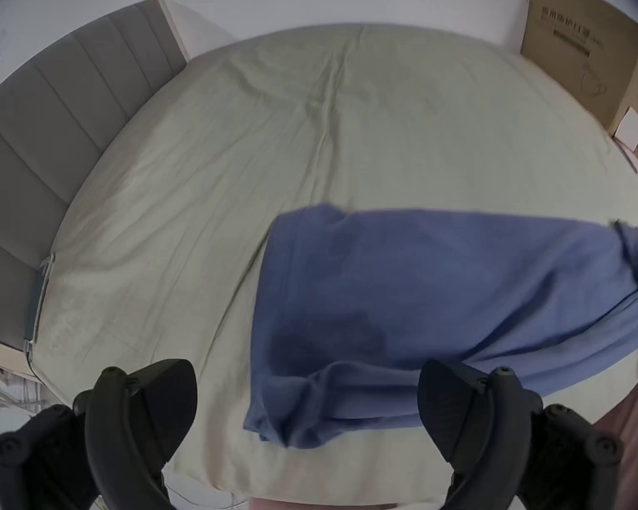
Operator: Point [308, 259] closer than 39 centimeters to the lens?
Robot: yes
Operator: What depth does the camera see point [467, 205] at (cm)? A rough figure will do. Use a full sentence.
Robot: Point [467, 205] is at a depth of 20 centimeters.
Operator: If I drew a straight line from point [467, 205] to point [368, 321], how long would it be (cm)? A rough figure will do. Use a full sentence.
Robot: The actual distance between point [467, 205] and point [368, 321] is close to 15 centimeters.
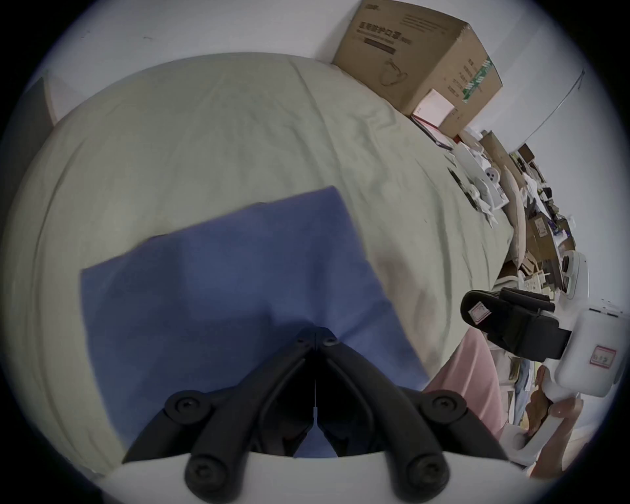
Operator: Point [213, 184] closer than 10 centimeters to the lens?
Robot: no
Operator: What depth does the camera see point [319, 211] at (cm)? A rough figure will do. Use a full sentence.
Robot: Point [319, 211] is at a depth of 18 centimeters.
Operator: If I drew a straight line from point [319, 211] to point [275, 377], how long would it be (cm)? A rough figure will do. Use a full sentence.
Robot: The actual distance between point [319, 211] and point [275, 377] is close to 15 centimeters.
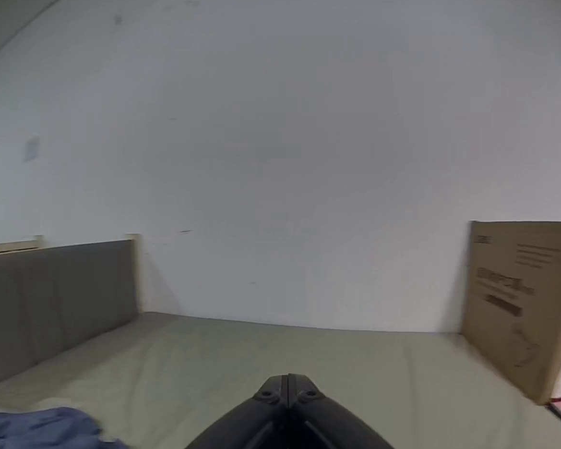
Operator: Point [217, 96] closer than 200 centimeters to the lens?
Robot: yes
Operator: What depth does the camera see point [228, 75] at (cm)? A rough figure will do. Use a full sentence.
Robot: Point [228, 75] is at a depth of 116 centimeters.
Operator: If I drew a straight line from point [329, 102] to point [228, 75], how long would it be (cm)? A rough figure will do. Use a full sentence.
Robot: The actual distance between point [329, 102] and point [228, 75] is close to 49 centimeters.
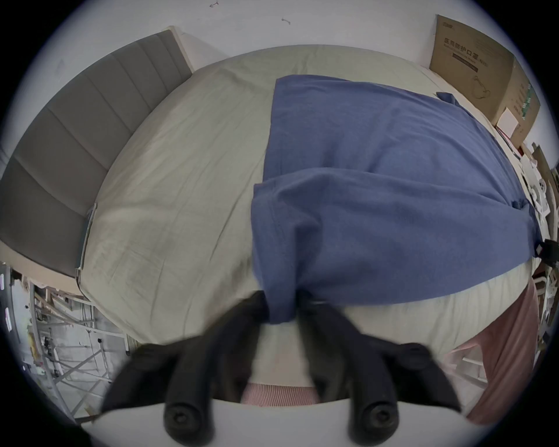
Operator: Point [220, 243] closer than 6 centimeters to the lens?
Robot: no
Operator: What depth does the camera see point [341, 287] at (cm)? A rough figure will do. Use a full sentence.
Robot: Point [341, 287] is at a depth of 12 centimeters.
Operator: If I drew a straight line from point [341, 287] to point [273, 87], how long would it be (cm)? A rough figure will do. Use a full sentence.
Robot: The actual distance between point [341, 287] and point [273, 87] is close to 37 centimeters.
